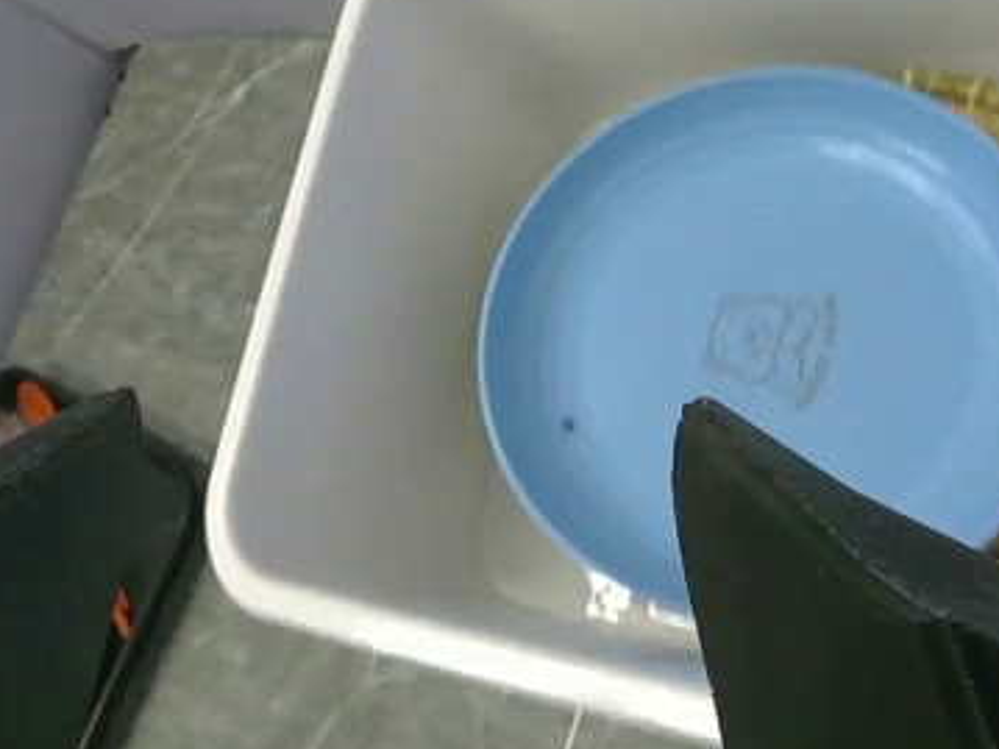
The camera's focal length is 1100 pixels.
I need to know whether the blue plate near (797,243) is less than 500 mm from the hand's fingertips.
yes
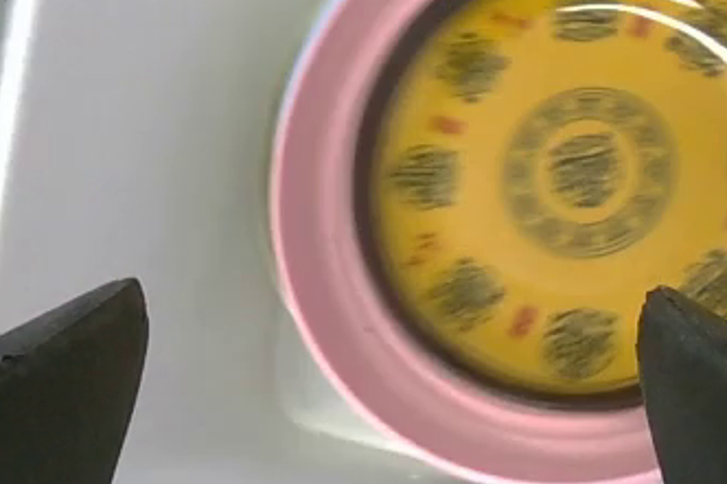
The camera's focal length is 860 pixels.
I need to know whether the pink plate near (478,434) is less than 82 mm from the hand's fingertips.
no
